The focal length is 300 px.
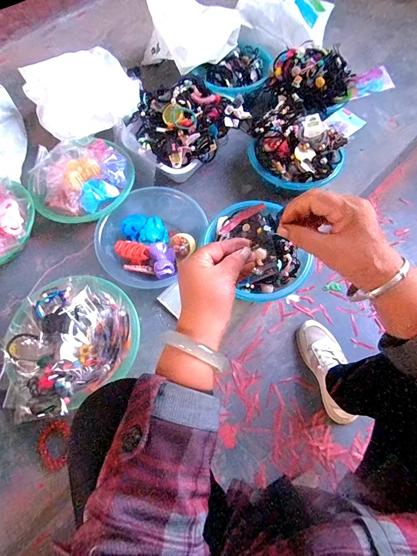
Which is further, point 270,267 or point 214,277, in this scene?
point 270,267

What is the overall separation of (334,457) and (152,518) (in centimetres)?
60.4

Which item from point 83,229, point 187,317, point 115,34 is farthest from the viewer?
point 115,34

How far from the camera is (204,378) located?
28.4 centimetres

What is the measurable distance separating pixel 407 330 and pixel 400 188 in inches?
35.64

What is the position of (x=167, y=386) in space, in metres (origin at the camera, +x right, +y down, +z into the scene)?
(-0.038, 0.099, 0.276)

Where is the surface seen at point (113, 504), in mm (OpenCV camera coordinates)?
(-76, 182, 249)

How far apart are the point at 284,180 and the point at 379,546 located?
0.627 m

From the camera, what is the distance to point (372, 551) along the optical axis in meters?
0.209

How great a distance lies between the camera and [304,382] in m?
0.770

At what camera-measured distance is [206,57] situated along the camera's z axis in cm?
82.6

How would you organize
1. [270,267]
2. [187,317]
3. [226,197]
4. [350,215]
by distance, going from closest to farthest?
[350,215] < [187,317] < [270,267] < [226,197]

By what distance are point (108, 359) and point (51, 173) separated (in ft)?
1.479

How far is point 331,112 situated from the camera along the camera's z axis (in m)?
0.760

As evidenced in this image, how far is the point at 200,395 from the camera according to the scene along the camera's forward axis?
0.284 m

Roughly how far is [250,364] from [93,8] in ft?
4.462

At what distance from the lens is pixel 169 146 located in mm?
683

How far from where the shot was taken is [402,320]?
28.4 cm

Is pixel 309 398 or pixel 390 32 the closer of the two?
pixel 309 398

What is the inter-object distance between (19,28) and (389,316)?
4.637ft

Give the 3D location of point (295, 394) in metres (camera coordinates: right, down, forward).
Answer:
(0.219, 0.291, 0.763)

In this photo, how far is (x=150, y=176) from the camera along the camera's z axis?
0.723 meters

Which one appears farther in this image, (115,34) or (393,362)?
(115,34)
